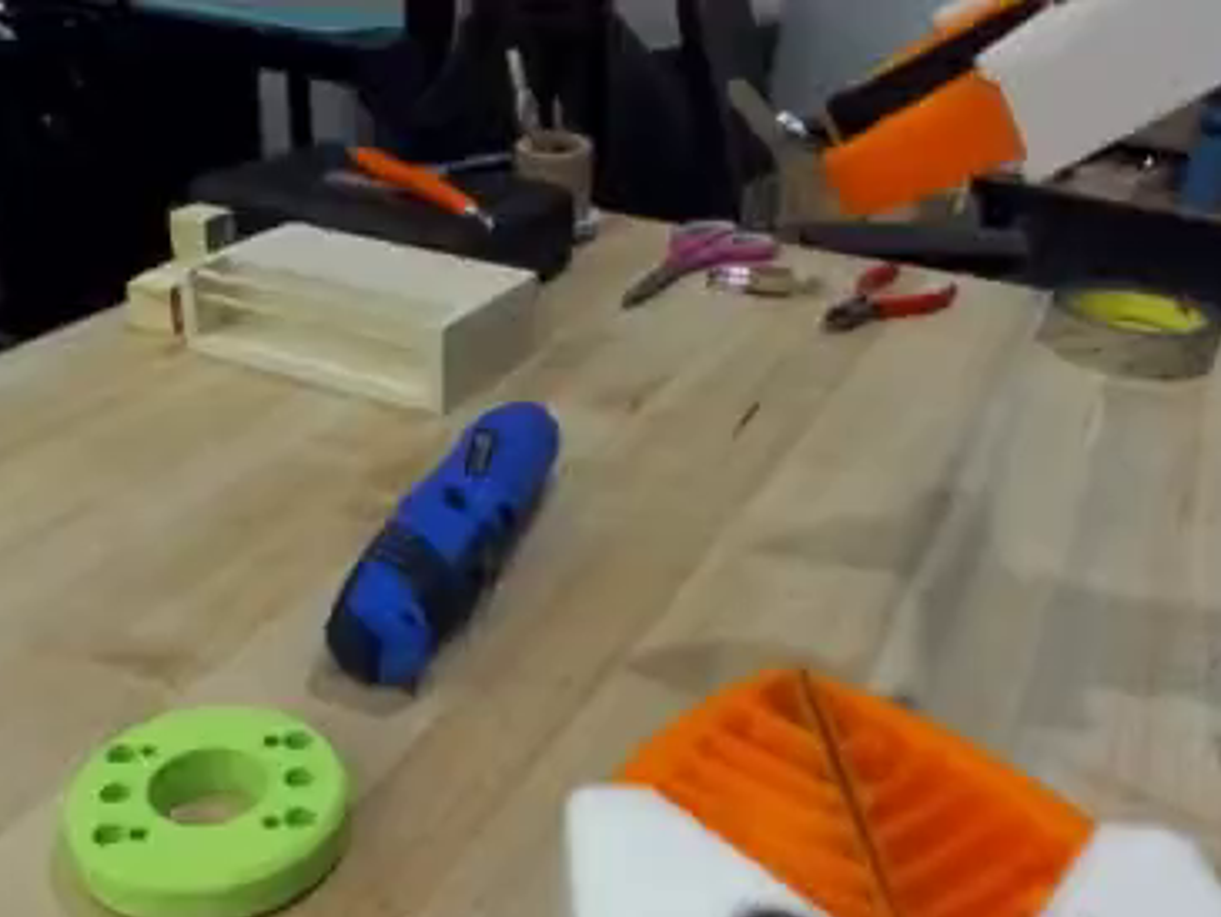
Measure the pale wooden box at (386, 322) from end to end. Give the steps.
True span ≈ 21.0 cm
Edges: (189, 281), (526, 351)
Span in pixels = sqrt((526 - 189)^2 + (351 - 281)^2) = 344 px
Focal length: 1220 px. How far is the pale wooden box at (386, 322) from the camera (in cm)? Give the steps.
Distance = focal length * true span / span in pixels = 1220 * 21.0 / 344 = 74.5 cm
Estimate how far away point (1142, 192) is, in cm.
188.6
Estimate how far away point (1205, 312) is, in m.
0.788
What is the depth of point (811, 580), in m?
0.544
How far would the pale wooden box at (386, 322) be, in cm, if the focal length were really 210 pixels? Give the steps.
Distance = focal length * true span / span in pixels = 210 * 21.0 / 344 = 12.8 cm
